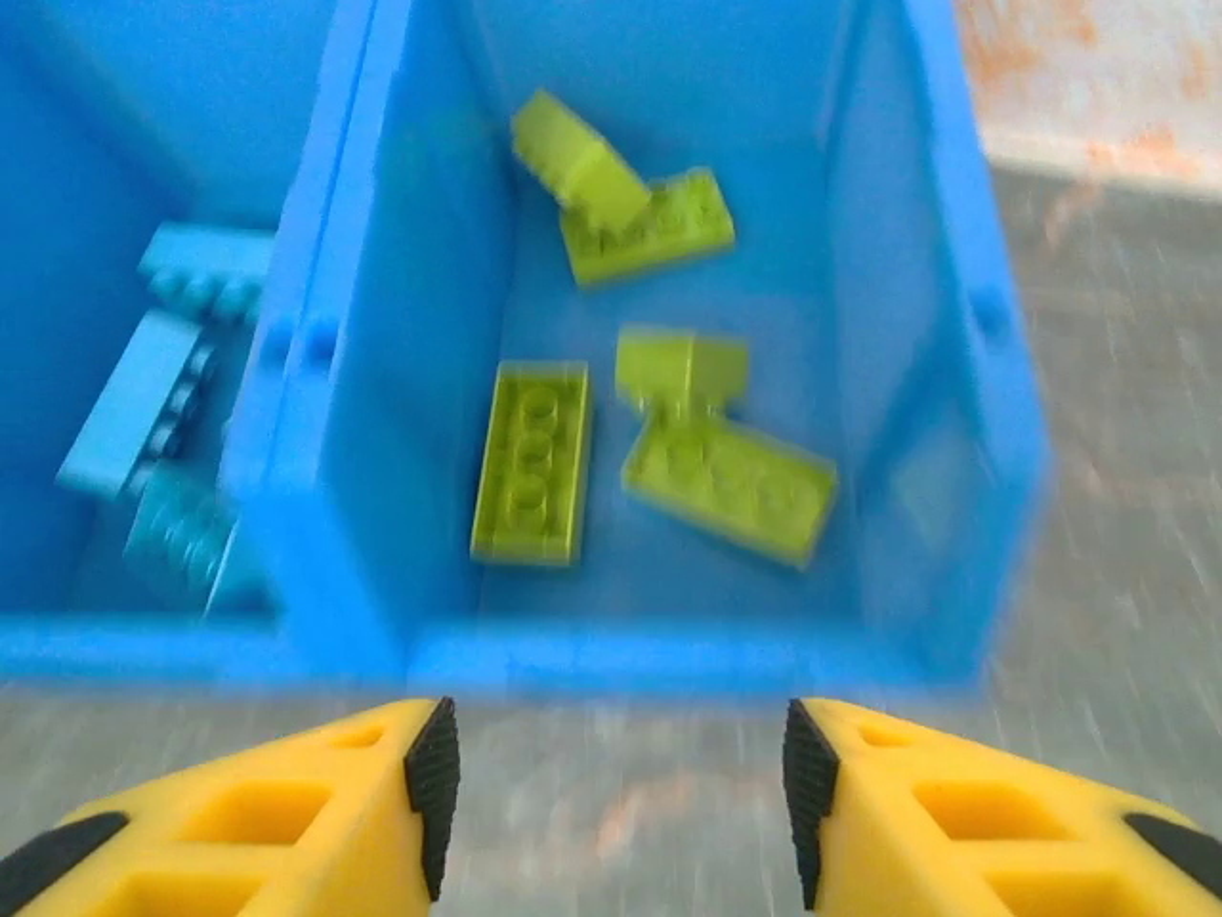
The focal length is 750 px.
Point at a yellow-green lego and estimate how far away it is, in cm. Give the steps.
Location: (537, 449)
Edge pixels: (524, 562), (541, 364)
Apparent span = sqrt((541 - 524)^2 + (562 - 364)^2) = 199 px
Physical span: about 6.8 cm
Distance = focal length * physical span / apparent span = 750 * 6.8 / 199 = 25.6 cm
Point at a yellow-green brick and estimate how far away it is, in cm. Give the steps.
Location: (718, 476)
Edge pixels: (636, 441), (823, 519)
Apparent span = sqrt((823 - 636)^2 + (519 - 441)^2) = 203 px
Physical span: about 6.5 cm
Distance = focal length * physical span / apparent span = 750 * 6.5 / 203 = 24.0 cm
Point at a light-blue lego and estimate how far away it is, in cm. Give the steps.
Location: (146, 402)
Edge pixels: (98, 496), (192, 323)
Apparent span = sqrt((192 - 98)^2 + (496 - 323)^2) = 197 px
Physical span: about 6.9 cm
Distance = focal length * physical span / apparent span = 750 * 6.9 / 197 = 26.3 cm
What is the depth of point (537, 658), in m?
0.186
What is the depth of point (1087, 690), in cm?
22.1
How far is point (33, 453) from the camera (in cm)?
26.0
